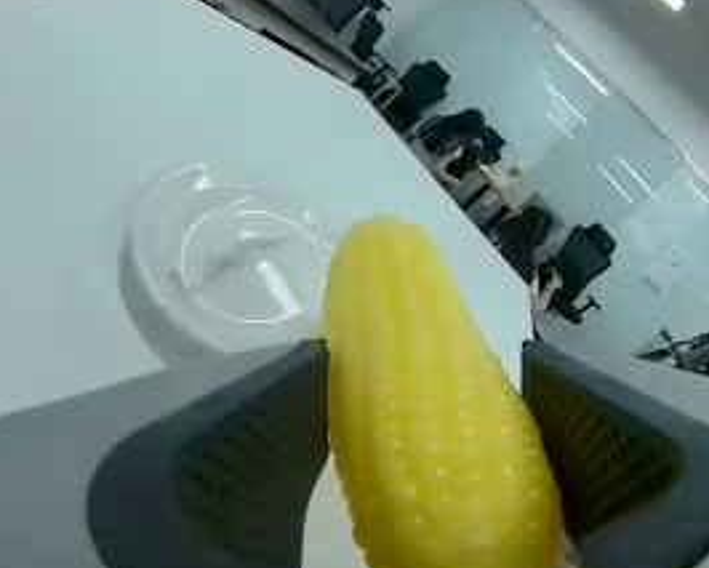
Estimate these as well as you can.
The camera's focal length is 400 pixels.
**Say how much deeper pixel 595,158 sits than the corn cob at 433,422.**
That's about 321.9 cm.

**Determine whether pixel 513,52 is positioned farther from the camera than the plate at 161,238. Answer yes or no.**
Yes

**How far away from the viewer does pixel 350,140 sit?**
54.7 cm.

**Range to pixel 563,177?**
It's 348.1 cm away.

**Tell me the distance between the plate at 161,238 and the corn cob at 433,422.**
Close to 13.6 cm.

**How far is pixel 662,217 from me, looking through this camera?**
That's 314.9 cm.

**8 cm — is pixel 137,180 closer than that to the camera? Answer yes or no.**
No

